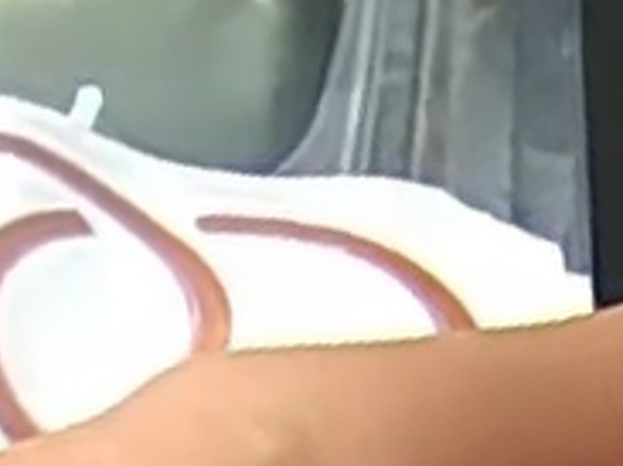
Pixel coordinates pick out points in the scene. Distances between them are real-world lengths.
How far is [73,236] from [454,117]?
0.158 metres

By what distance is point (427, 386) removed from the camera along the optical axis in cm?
30.2

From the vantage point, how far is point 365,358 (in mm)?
305

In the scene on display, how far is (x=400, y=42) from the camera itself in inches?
29.65

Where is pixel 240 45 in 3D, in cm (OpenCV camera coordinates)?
(-3.0, -7.8, 89.8)

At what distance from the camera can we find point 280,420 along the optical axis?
27.7cm

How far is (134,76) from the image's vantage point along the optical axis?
34.86 inches

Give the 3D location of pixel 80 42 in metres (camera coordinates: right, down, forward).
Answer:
(-0.096, -0.079, 0.904)

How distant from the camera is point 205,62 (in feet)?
2.935

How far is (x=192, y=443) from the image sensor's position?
26.6cm

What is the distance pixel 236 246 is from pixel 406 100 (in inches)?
4.34

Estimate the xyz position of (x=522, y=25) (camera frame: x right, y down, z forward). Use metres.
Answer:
(0.078, -0.076, 0.788)

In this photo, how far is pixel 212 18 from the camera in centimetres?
91.2

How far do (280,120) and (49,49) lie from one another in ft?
0.328

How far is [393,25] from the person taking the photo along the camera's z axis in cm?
76.1
